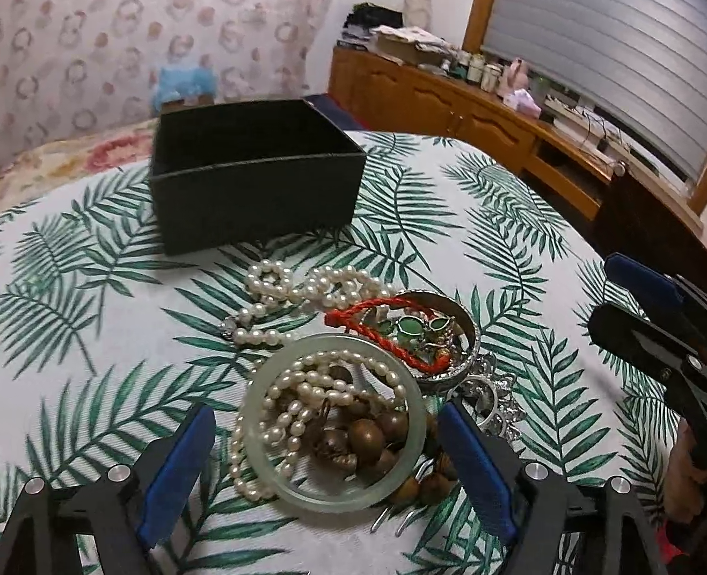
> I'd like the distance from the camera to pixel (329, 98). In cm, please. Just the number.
137.3
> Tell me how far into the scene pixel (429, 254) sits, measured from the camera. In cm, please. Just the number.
23.0
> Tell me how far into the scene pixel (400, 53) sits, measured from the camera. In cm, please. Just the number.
146.6
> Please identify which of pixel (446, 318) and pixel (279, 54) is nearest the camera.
pixel (446, 318)
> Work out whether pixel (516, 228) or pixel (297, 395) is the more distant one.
pixel (516, 228)
